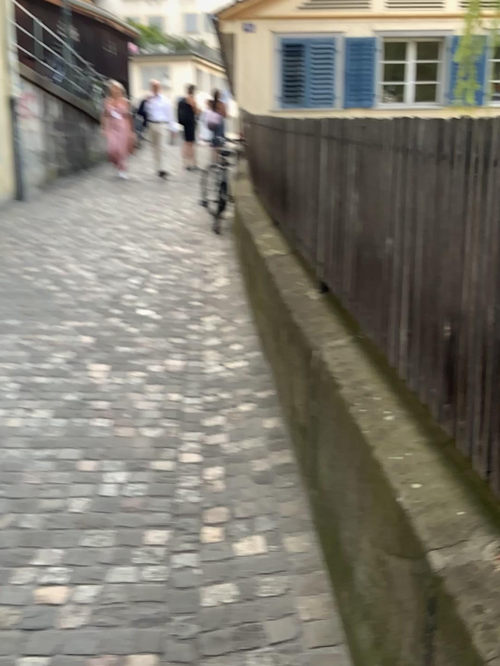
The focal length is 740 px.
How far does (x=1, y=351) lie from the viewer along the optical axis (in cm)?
416

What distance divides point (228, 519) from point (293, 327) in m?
0.76

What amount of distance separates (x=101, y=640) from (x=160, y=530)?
1.75ft

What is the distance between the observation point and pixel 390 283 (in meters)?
1.73

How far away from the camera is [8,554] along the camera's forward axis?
2374 mm

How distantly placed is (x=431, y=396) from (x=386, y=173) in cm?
58

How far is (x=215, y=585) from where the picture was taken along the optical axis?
221 cm

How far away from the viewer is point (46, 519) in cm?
256

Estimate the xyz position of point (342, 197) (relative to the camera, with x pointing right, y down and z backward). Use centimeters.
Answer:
(29, -42, -230)

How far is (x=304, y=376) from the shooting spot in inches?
97.7

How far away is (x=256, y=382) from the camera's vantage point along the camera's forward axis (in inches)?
147

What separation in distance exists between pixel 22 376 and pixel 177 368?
79cm

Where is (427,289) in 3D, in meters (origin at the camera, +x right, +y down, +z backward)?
(0.35, -0.09, -1.45)

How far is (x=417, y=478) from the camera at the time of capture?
4.75ft

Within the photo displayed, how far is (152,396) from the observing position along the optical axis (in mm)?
3625

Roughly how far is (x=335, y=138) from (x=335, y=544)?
4.06ft

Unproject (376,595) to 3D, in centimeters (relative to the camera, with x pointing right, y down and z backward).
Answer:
(26, 54, -152)

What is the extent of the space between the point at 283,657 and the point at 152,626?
385 mm
